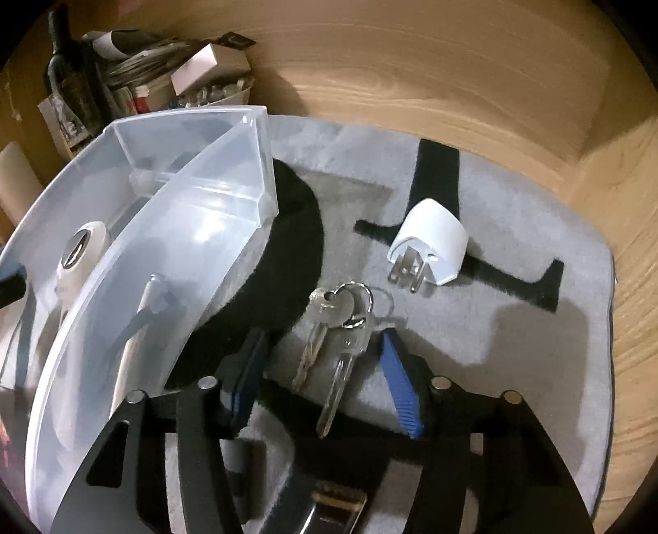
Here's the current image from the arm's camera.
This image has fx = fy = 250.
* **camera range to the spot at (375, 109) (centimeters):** 25
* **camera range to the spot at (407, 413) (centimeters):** 7
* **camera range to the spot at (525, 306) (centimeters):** 13
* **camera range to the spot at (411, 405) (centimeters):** 7
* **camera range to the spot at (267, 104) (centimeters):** 28
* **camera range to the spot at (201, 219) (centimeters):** 10
